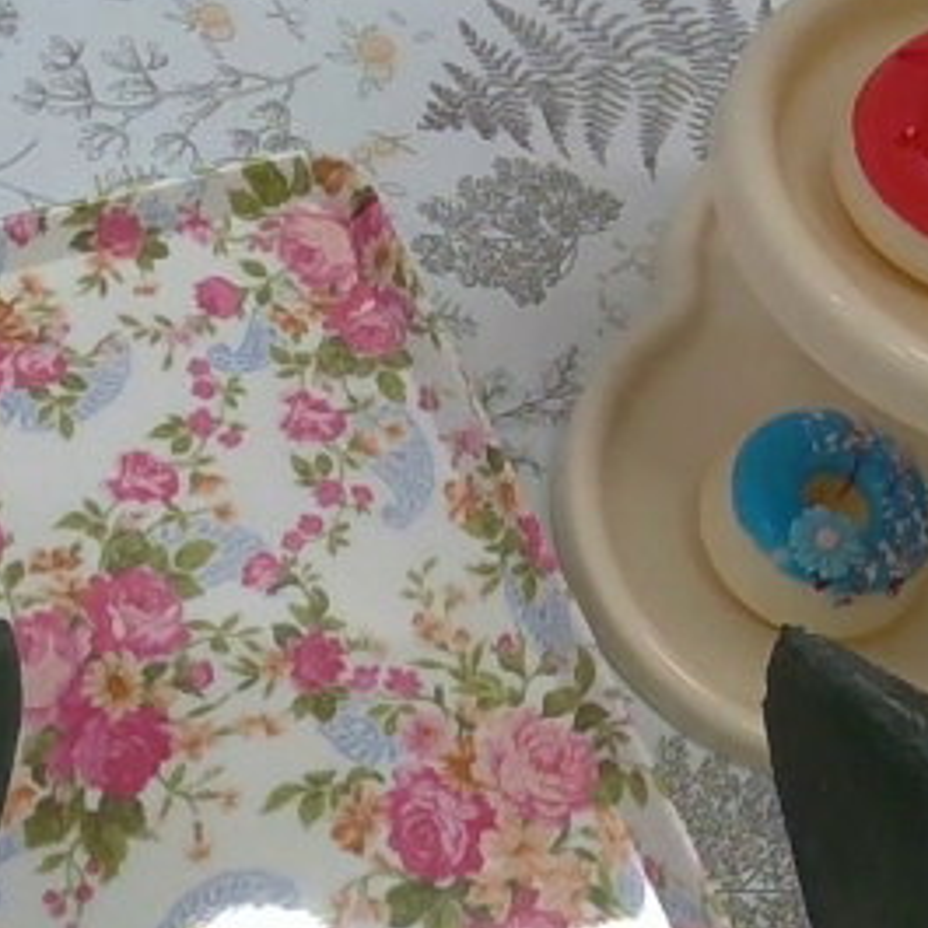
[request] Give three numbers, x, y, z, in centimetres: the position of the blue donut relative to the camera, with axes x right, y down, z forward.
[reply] (12.2, 1.8, 37.9)
